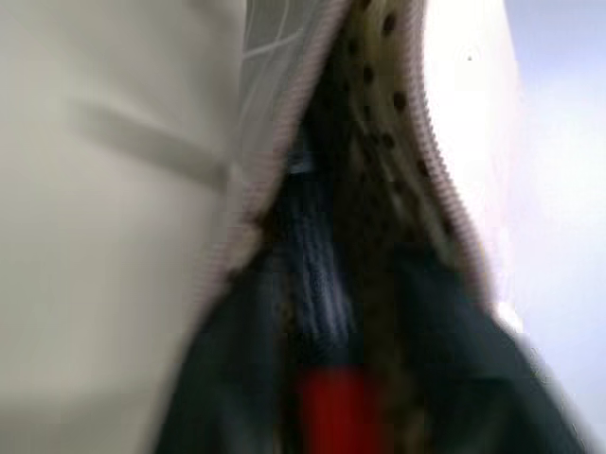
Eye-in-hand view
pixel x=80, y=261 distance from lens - 125 mm
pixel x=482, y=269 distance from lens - 74 mm
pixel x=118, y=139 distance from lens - 135 mm
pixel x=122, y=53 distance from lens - 135 mm
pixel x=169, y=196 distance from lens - 150 mm
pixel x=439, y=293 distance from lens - 71 mm
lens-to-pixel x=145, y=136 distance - 142 mm
